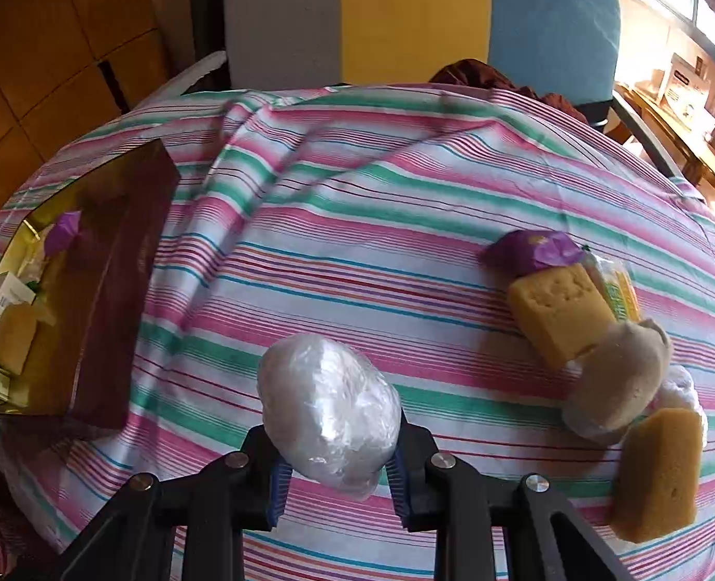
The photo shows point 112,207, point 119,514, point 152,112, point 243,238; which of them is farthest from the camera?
point 152,112

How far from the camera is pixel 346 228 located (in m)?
0.234

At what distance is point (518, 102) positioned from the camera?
1.000ft

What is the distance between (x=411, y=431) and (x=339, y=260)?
0.479 feet

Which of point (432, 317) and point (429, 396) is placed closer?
point (429, 396)

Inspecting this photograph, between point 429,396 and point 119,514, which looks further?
point 429,396

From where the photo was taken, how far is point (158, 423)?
0.501ft

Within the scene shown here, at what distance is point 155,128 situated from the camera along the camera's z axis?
38.3 cm

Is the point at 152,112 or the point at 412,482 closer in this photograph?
the point at 412,482

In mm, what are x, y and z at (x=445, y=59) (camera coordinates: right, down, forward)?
(231, -592, 635)

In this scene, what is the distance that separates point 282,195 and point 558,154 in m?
0.319

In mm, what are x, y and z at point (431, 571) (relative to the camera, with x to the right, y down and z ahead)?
(42, 143, 112)

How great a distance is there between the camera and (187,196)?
0.271 meters

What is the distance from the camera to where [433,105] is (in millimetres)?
299

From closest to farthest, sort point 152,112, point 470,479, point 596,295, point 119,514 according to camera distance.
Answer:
point 119,514 → point 470,479 → point 596,295 → point 152,112

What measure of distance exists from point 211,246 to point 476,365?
0.205 m

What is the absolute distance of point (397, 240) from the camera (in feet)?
0.748

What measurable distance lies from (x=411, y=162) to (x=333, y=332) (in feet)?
0.569

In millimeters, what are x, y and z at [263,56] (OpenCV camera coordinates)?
(-262, -701, 727)

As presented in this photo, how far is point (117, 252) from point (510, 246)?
0.271 m

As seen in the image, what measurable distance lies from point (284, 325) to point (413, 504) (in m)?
0.145

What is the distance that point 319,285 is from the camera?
0.680 ft

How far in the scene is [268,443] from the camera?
82 mm
